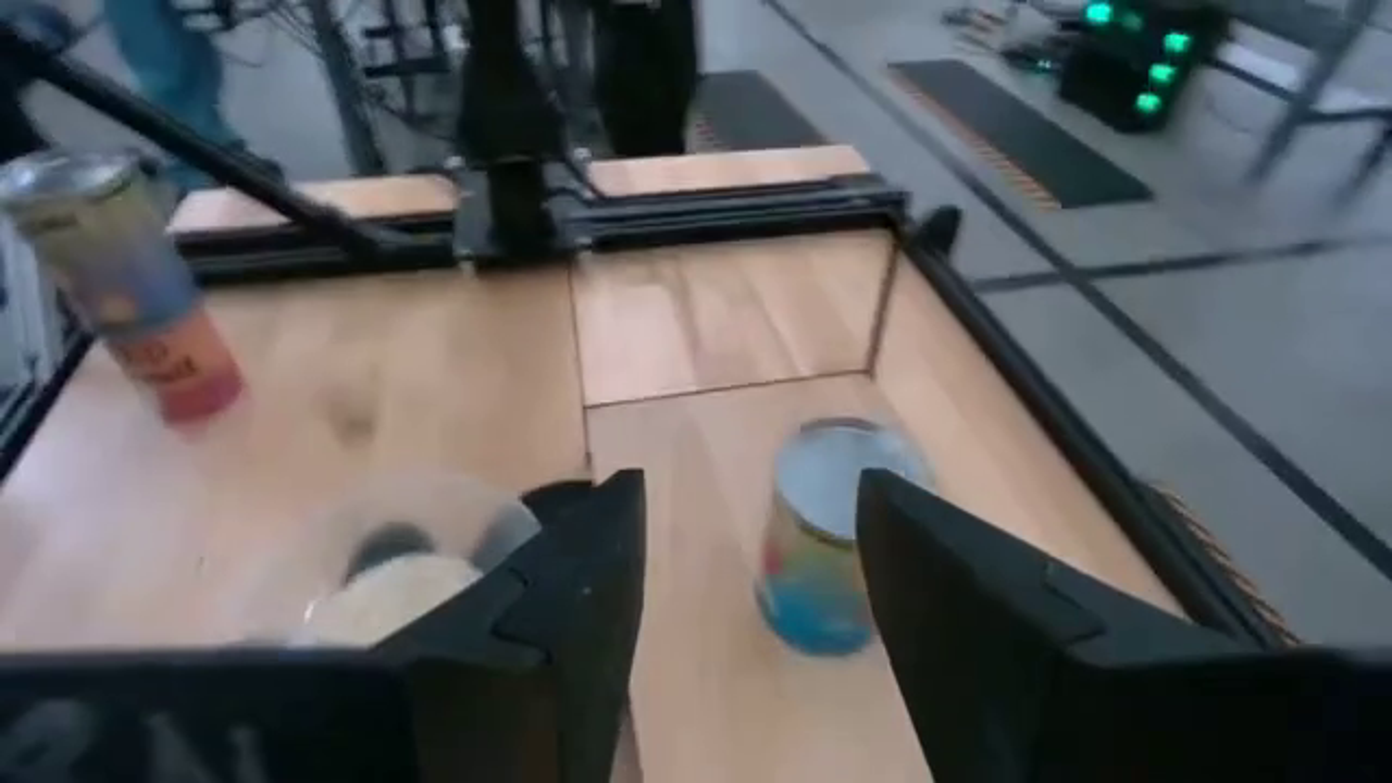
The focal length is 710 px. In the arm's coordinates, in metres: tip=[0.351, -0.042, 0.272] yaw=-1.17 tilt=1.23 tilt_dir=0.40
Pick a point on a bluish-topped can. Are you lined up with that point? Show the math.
Bluish-topped can: pixel (827, 547)
Spot straight below the gripper: below the picture
Error right in the picture ≈ 0.047 m
Error up in the picture ≈ 0.113 m
Picture right, in the arm's axes = (cos(yaw), sin(yaw)) = (cos(-1.17), sin(-1.17)) = (0.390, -0.921)
Picture up, in the arm's axes = (-sin(yaw), cos(yaw)) = (0.921, 0.390)
Move = error right × picture right + error up × picture up = 0.047 × (0.390, -0.921) + 0.113 × (0.921, 0.390) = (0.122, 0.001) m
Goal = tip + move = (0.351, -0.042) + (0.122, 0.001) = (0.473, -0.041) m
Length of the move = √(0.122² + 0.001²) = 0.122 m
Lined up (within 0.02 m)? 0.122 ≥ 0.02, so no
